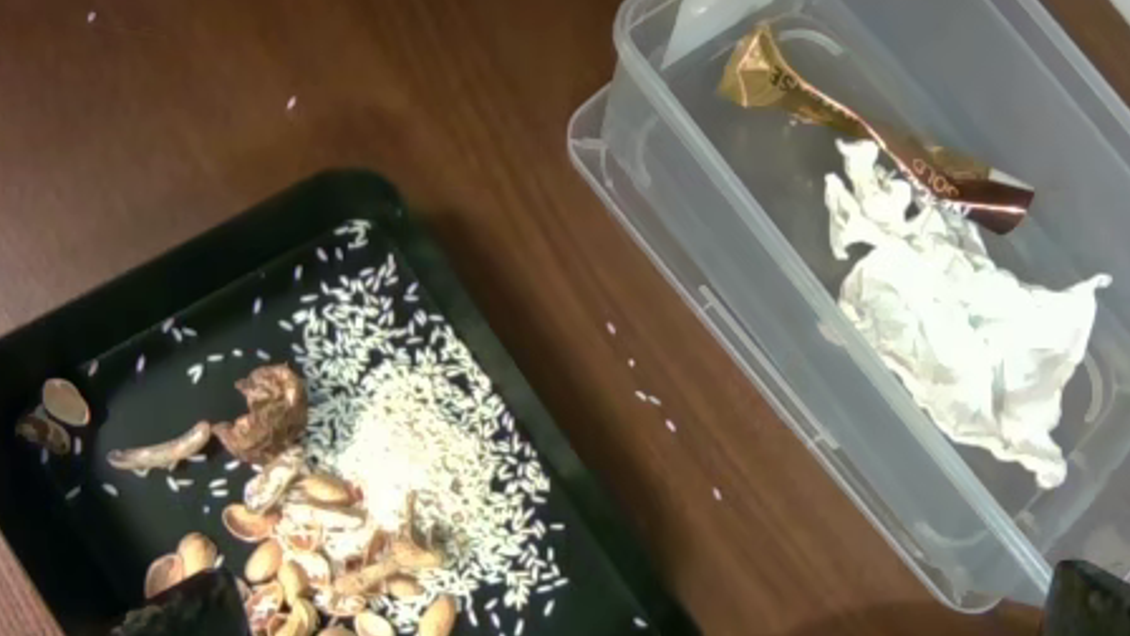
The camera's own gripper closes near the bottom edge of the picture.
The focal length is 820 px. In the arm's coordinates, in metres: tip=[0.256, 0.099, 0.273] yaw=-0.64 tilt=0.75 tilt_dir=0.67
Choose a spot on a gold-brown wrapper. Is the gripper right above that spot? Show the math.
Gold-brown wrapper: at (760, 82)
Where the gripper would land: (497, 561)
Gap right in the picture ≈ 0.119 m
Gap up in the picture ≈ 0.238 m
Picture right, in the arm's axes = (cos(yaw), sin(yaw)) = (cos(-0.64), sin(-0.64)) = (0.802, -0.597)
Picture up, in the arm's axes = (-sin(yaw), cos(yaw)) = (0.597, 0.802)
Move = gap right * picture right + gap up * picture up = 0.119 * (0.802, -0.597) + 0.238 * (0.597, 0.802) = (0.238, 0.120) m
Target = tip + move = (0.256, 0.099) + (0.238, 0.120) = (0.494, 0.219) m
Distance to move = sqrt(0.238^2 + 0.120^2) = 0.267 m
Lined up (within 0.02 m)? 0.267 >= 0.02, so no
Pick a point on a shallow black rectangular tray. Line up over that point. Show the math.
Shallow black rectangular tray: at (223, 288)
Where the gripper would land: (497, 561)
Gap right in the picture ≈ -0.126 m
Gap up in the picture ≈ 0.113 m
Picture right, in the arm's axes = (cos(yaw), sin(yaw)) = (cos(-0.64), sin(-0.64)) = (0.802, -0.597)
Picture up, in the arm's axes = (-sin(yaw), cos(yaw)) = (0.597, 0.802)
Move = gap right * picture right + gap up * picture up = -0.126 * (0.802, -0.597) + 0.113 * (0.597, 0.802) = (-0.034, 0.166) m
Target = tip + move = (0.256, 0.099) + (-0.034, 0.166) = (0.222, 0.265) m
Distance to move = sqrt((-0.034)^2 + 0.166^2) = 0.169 m
Already lined up (within 0.02 m)? 0.169 >= 0.02, so no
